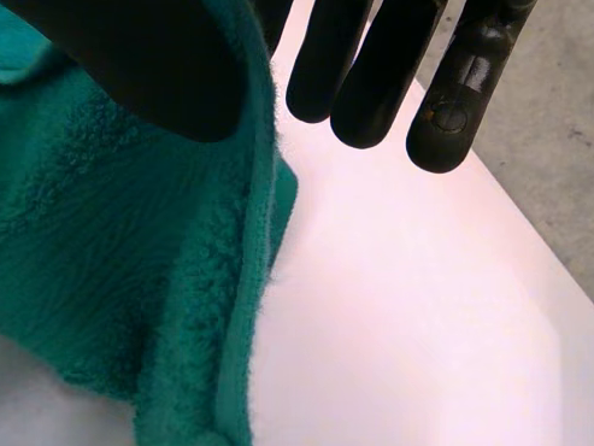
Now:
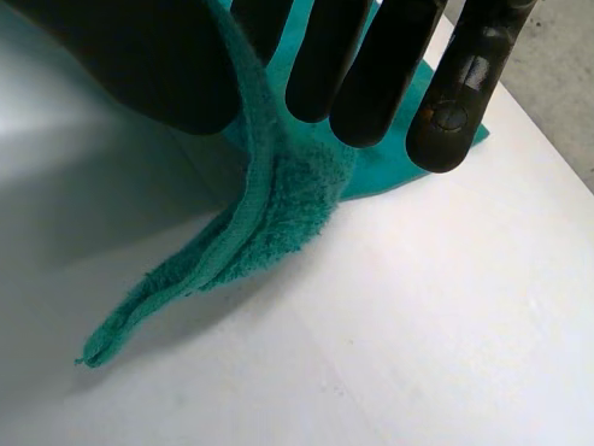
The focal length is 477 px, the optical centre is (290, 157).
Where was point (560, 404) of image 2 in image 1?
[442, 440]
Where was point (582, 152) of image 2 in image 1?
[492, 147]
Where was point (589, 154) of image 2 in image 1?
[499, 149]
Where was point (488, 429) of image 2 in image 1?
out of view
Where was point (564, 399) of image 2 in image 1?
[446, 433]
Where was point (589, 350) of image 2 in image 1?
[481, 367]
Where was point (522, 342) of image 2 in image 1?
[405, 378]
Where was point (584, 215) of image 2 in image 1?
[491, 213]
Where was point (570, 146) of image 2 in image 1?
[481, 141]
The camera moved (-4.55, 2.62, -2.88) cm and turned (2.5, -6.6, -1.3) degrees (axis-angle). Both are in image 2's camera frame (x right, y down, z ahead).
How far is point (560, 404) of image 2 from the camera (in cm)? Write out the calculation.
In image 1: (442, 440)
Lens distortion: small
With the camera's turn undone = (442, 440) rotated by (-2.5, 6.6, 1.3) degrees = (503, 487)
Disparity in y = 487 - 404 = 83 px
Pixels from centre = 487 - 157 = 330 px
Depth = (focal length * move down - pixels from centre * move ahead) / disparity = (477 * 2.62 - 330 * (-2.88)) / 83 = (1249.74 - (-950.4)) / 83 = 2200.14 / 83 = 26.5 cm
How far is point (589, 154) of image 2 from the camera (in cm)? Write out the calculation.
In image 1: (499, 149)
Lens distortion: small
With the camera's turn undone = (499, 149) rotated by (-2.5, 6.6, 1.3) degrees = (568, 176)
Disparity in y = 176 - 154 = 22 px
Pixels from centre = 176 - 157 = 19 px
Depth = (focal length * move down - pixels from centre * move ahead) / disparity = (477 * 2.62 - 19 * (-2.88)) / 22 = (1249.74 - (-54.72)) / 22 = 1304.46 / 22 = 59.3 cm
